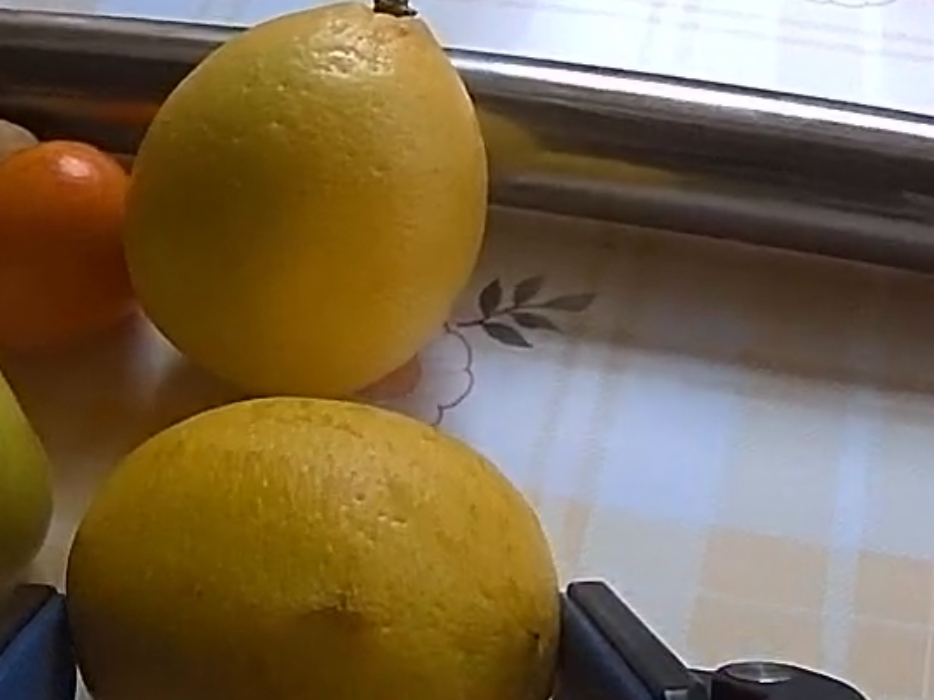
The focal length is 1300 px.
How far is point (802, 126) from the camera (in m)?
0.221
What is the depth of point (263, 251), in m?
0.196
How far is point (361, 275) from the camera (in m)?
0.200
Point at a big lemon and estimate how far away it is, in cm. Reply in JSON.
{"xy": [309, 601], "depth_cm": 12.0}
